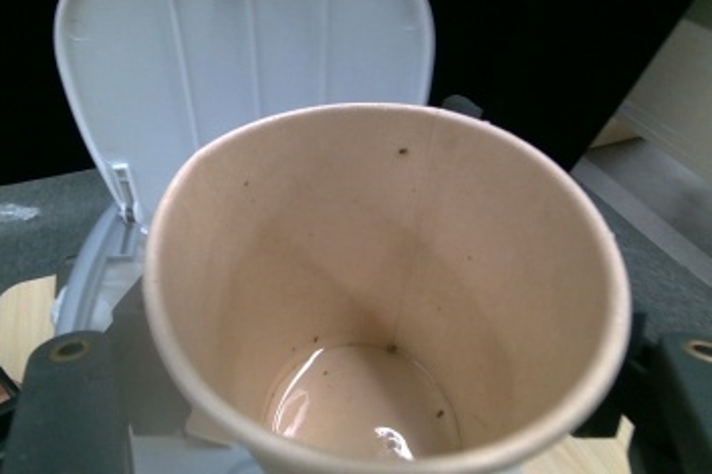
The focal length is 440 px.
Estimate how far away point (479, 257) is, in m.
0.112
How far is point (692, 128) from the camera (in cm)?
133.6
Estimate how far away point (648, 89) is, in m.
1.434
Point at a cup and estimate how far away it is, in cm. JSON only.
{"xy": [386, 283], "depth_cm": 15.4}
